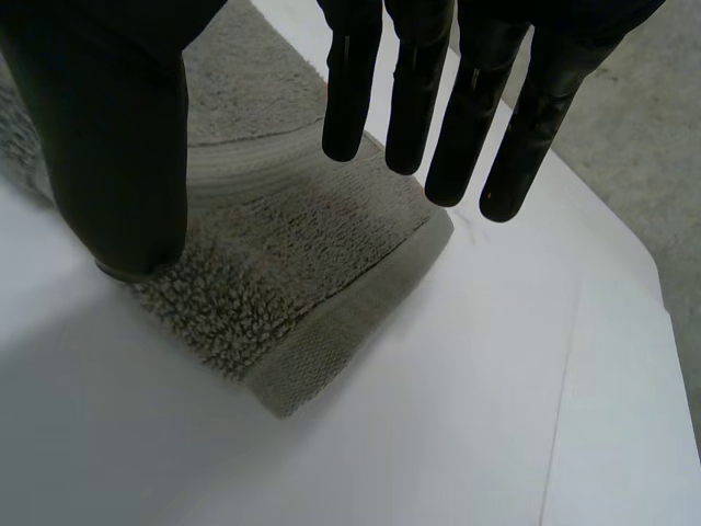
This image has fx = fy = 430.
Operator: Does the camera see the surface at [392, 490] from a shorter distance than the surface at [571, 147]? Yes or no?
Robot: yes
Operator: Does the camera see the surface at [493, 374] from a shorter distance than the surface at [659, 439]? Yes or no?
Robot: yes
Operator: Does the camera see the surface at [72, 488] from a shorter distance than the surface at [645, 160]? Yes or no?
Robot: yes
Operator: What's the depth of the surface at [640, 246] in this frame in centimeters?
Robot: 58.6 cm
